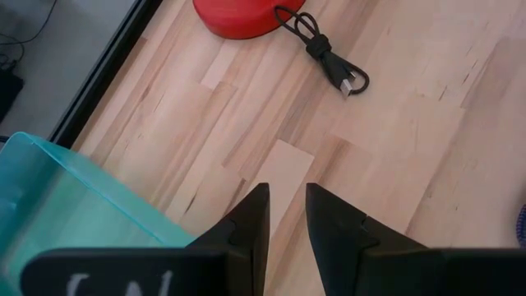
Reading the image from its left edge, does the desk lamp seen at 242,17 come later than the silver plug seen at 325,53? no
If a tag for the gripper must sit beside it facing away from the silver plug seen at 325,53, should it go on the gripper's left or right side? left
